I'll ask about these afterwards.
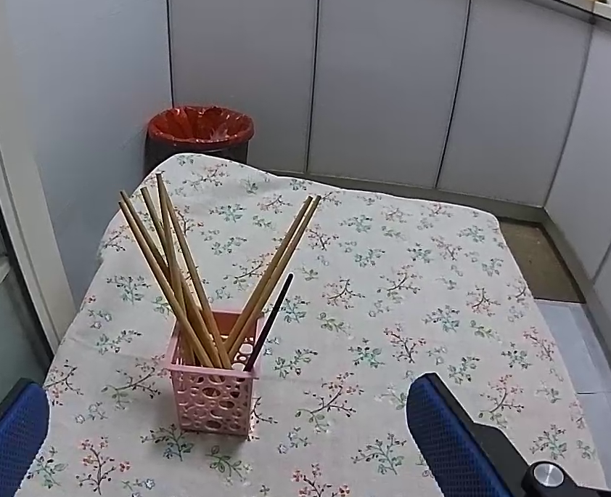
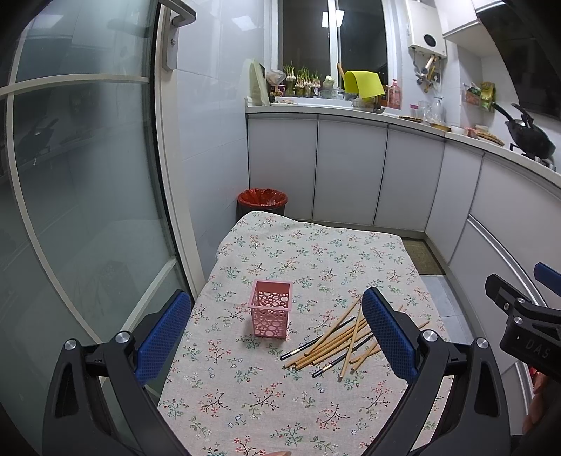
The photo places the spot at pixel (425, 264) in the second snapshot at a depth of 105.7 cm.
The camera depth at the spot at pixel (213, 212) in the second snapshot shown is 86.2 cm.
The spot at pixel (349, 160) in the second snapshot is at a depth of 111.4 cm.
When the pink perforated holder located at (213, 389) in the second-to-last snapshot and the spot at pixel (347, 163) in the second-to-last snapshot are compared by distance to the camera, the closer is the pink perforated holder located at (213, 389) in the second-to-last snapshot.
